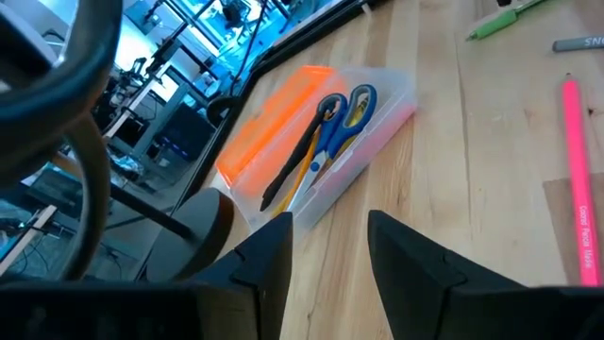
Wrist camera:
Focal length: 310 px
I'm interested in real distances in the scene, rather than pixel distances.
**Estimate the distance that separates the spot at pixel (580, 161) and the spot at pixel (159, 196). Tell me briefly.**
I get 12.2 ft.

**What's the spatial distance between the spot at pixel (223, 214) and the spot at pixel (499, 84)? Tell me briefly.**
Approximately 1.1 ft.

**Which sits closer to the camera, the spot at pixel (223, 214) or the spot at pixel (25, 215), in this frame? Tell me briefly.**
The spot at pixel (223, 214) is closest.

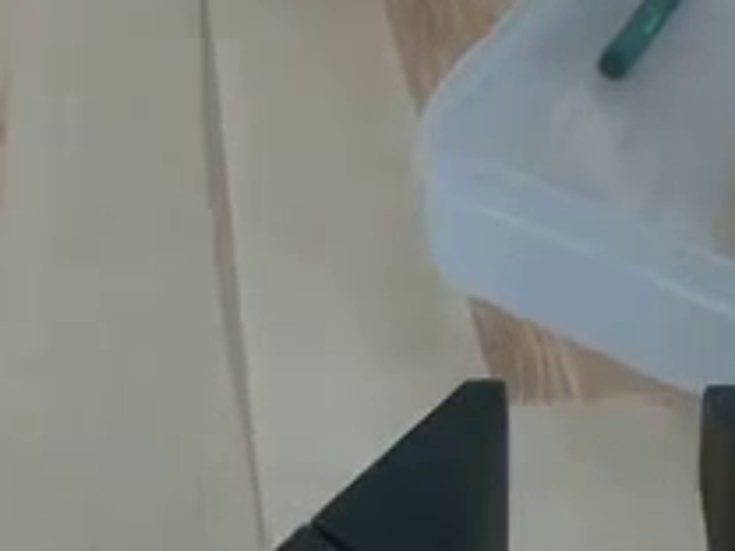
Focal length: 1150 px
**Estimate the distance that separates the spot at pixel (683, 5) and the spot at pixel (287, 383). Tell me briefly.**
I get 0.5 ft.

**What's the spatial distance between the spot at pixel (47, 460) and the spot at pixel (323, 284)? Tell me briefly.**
Approximately 0.2 ft.

